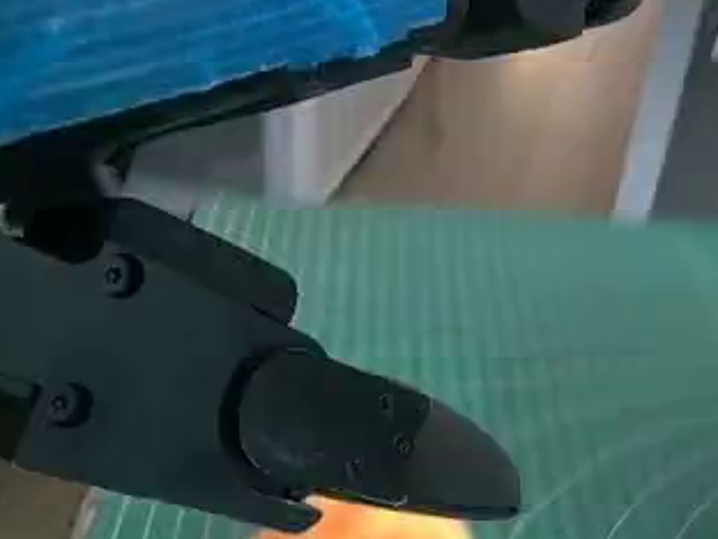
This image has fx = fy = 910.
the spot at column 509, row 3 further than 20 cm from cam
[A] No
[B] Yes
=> A
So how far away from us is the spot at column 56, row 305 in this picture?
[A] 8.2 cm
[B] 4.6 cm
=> A
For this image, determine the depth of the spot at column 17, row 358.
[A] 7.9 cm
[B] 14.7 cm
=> A
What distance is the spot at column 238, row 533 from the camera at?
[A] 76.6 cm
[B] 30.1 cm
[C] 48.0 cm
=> B
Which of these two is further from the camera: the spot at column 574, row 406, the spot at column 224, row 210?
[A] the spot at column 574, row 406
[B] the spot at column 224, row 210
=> B
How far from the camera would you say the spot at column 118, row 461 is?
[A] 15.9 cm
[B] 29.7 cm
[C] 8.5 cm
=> C
